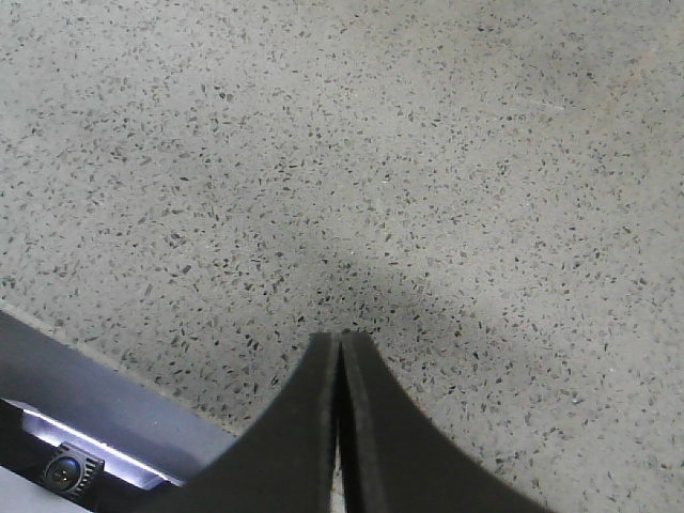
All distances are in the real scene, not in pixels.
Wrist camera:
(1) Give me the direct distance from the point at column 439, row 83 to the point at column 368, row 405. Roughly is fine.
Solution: 20 cm.
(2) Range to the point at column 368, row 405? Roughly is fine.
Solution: 8 cm.
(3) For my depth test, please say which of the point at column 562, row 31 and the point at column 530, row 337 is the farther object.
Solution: The point at column 562, row 31.
